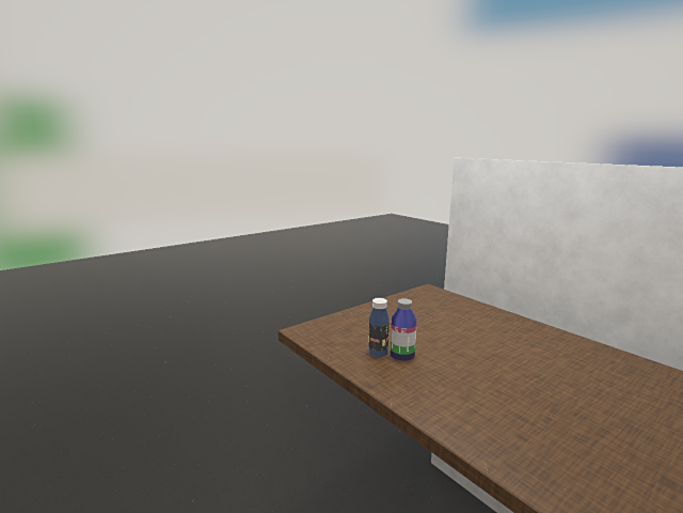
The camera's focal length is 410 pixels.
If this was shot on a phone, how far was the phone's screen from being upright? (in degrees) 16°
